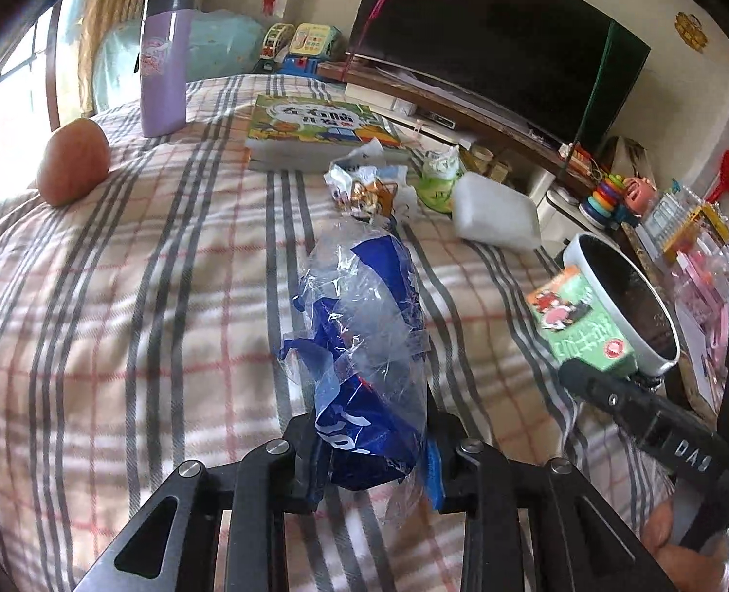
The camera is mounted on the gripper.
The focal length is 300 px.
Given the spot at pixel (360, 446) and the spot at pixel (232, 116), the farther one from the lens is the spot at pixel (232, 116).
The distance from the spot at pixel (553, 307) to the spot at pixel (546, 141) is 120.6 cm.
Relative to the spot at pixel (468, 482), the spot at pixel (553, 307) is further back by 12.5 cm.
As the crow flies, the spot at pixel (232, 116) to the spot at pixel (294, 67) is 123.1 cm.
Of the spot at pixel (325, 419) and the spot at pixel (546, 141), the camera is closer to the spot at pixel (325, 419).
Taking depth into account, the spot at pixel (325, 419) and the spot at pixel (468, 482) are 4.5 cm apart.
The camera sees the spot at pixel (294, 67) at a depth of 113.0 cm.
